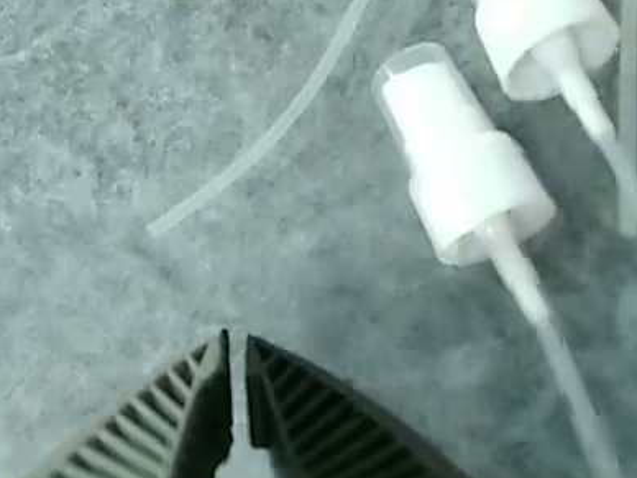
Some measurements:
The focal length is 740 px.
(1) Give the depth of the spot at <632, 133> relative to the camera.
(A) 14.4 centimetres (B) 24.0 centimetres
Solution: (A) 14.4 centimetres
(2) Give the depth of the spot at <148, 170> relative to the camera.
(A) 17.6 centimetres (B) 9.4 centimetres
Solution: (A) 17.6 centimetres
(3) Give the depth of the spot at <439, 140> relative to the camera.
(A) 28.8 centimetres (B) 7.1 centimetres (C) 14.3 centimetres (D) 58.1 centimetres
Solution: (C) 14.3 centimetres
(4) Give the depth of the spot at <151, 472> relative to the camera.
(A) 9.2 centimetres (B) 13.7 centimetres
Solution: (A) 9.2 centimetres
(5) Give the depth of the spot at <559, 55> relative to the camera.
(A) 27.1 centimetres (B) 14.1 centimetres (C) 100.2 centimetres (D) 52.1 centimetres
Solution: (B) 14.1 centimetres
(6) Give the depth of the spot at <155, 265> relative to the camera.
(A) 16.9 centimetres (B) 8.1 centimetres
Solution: (A) 16.9 centimetres
